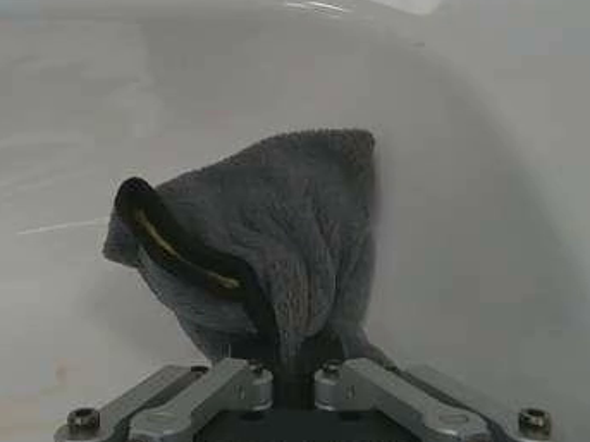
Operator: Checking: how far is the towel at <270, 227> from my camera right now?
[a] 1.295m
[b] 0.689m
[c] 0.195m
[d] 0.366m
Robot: [c] 0.195m
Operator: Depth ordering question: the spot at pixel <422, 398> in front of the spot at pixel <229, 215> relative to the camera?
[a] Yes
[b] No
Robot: [a] Yes
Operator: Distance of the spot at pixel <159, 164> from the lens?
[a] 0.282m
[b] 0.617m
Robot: [a] 0.282m
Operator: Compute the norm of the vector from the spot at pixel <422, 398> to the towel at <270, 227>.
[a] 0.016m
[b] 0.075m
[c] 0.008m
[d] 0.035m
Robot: [b] 0.075m
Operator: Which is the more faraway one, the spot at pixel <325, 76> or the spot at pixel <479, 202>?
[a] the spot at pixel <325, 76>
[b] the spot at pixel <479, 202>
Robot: [a] the spot at pixel <325, 76>
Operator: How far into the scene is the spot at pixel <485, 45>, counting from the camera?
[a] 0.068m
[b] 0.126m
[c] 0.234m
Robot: [c] 0.234m
